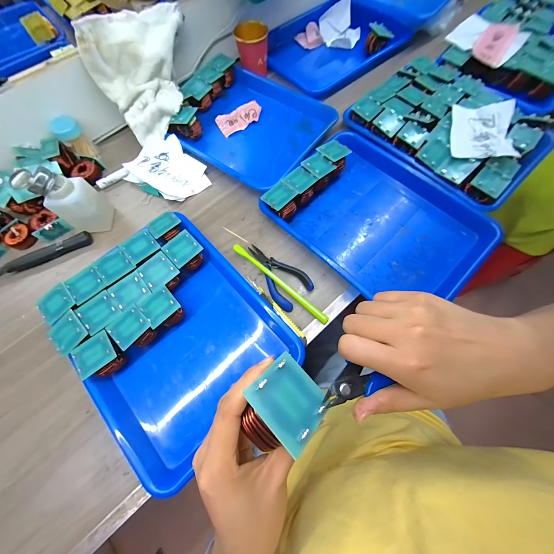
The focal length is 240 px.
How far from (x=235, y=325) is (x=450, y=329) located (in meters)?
0.276

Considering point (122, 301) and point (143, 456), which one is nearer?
point (143, 456)

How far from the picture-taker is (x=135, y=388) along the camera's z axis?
33.7 centimetres

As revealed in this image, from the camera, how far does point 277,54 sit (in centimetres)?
61.9

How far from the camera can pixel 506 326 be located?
163mm

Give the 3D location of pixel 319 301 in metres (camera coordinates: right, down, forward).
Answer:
(0.067, 0.038, 0.377)

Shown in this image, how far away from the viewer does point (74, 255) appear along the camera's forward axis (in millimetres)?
426

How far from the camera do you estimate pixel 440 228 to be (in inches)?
16.45

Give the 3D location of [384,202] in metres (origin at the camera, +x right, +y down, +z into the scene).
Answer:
(0.197, -0.137, 0.441)

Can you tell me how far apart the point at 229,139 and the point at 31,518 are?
2.169ft

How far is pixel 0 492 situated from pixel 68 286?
27.1cm

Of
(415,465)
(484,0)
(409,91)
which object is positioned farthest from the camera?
(484,0)

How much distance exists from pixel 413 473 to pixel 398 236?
1.067 ft

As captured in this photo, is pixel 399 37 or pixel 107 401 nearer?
pixel 107 401

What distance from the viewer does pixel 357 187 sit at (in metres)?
0.453

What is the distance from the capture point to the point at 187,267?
0.387 meters

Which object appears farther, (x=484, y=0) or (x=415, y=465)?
(x=484, y=0)

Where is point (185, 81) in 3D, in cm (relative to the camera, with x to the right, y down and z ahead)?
(-19.9, -42.8, 52.4)

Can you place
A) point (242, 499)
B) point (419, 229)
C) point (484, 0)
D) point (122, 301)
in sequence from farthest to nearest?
point (484, 0) → point (419, 229) → point (122, 301) → point (242, 499)

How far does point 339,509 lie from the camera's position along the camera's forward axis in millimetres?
212

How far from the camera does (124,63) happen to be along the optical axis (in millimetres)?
428

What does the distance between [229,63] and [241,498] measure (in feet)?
2.393

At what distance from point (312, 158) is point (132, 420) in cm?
48.3
